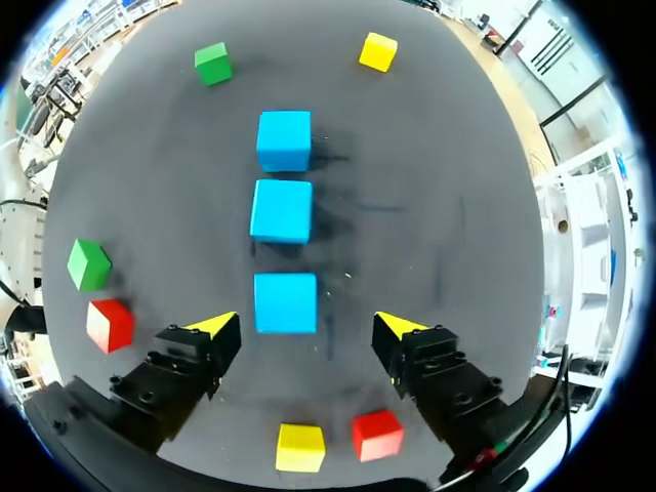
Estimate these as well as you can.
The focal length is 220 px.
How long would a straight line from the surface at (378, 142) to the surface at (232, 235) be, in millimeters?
Approximately 127 millimeters
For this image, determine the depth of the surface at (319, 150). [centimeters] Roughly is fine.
Approximately 15 centimeters
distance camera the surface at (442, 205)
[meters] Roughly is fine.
Approximately 0.15 meters
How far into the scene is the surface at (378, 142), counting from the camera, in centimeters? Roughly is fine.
Approximately 15 centimeters
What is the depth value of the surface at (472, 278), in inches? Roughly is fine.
Approximately 6 inches
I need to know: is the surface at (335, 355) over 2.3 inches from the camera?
Yes
